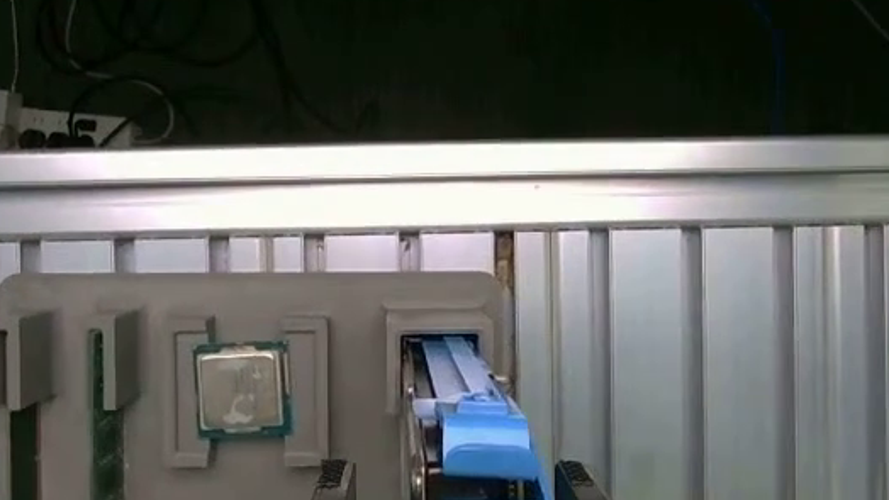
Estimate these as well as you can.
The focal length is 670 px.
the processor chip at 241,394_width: 0.036 metres.
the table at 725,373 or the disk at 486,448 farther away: The table.
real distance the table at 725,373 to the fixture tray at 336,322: 0.167 metres.
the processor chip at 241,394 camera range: 0.261 metres.
